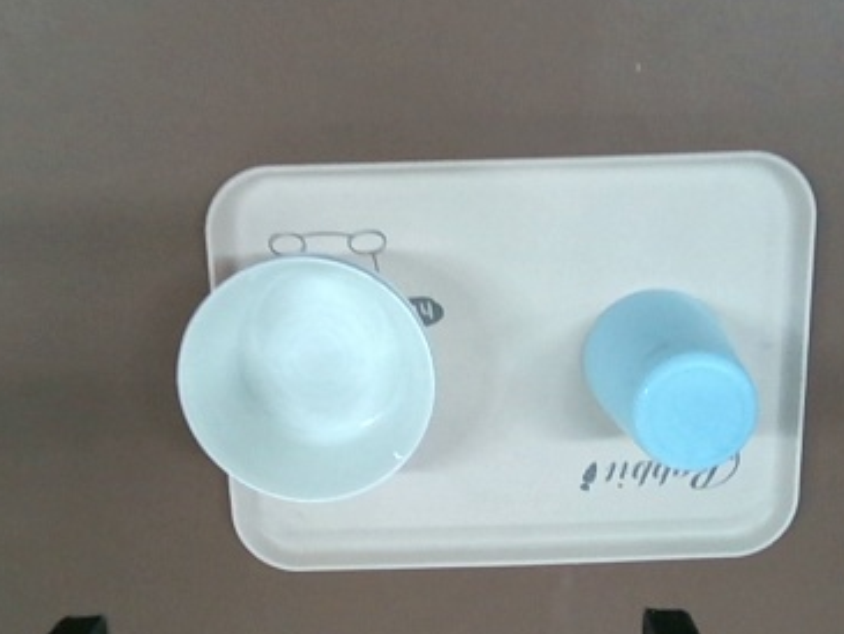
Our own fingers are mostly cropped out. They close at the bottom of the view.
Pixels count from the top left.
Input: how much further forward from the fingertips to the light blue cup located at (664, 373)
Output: Close to 0.223 metres.
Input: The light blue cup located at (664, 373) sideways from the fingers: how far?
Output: Estimate: 0.108 metres right.
